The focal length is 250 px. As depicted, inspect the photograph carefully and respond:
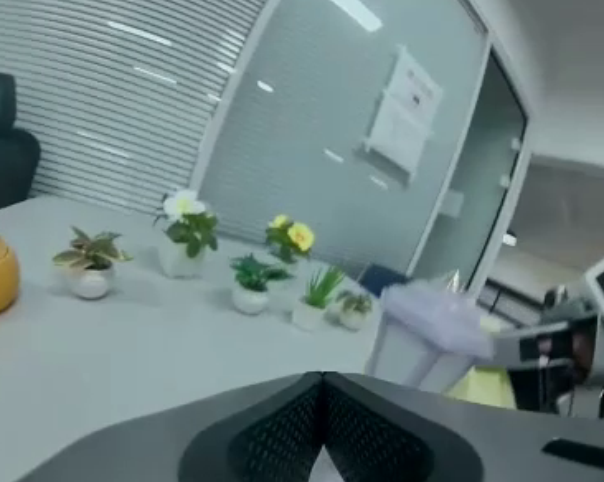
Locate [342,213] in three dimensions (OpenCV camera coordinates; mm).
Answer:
(169, -115, 1028)

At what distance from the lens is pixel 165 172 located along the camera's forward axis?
705 mm

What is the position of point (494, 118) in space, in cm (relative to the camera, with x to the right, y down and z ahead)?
(174.4, -115.6, 177.9)

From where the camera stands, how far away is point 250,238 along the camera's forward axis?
2.929 ft

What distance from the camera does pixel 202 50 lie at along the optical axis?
2.085 ft

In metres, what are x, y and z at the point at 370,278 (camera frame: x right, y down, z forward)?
(0.294, 0.161, 1.035)

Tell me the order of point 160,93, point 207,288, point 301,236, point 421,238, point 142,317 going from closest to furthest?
point 142,317, point 207,288, point 301,236, point 160,93, point 421,238

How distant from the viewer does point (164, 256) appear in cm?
41.4

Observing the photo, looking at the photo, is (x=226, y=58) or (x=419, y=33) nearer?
(x=226, y=58)

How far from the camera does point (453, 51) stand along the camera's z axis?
1020 mm

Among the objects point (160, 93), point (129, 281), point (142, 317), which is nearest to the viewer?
point (142, 317)

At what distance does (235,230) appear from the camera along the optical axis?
86.1 centimetres

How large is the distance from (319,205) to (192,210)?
2.091 ft

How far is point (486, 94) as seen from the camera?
1702 millimetres

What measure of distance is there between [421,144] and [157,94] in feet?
3.672

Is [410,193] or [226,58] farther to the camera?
[410,193]

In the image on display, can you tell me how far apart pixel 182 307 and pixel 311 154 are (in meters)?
0.724

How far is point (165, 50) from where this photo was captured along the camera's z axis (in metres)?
0.593

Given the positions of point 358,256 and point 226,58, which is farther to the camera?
point 358,256

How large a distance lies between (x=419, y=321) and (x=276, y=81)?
2.900ft

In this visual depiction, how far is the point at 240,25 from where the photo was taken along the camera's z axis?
64.9 centimetres

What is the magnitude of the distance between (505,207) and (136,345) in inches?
95.51

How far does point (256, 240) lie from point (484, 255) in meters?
1.907
